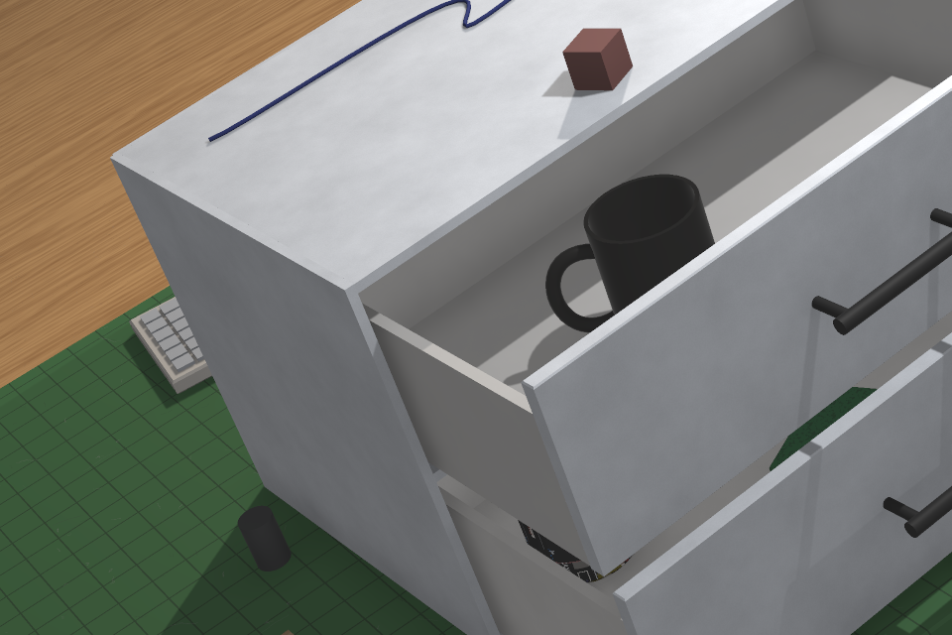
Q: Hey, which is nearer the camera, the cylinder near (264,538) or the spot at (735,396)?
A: The spot at (735,396)
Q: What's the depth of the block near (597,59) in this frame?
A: 5 feet
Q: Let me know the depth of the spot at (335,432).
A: 5 feet
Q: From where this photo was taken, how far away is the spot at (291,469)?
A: 5 feet
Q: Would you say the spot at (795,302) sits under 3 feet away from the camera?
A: No
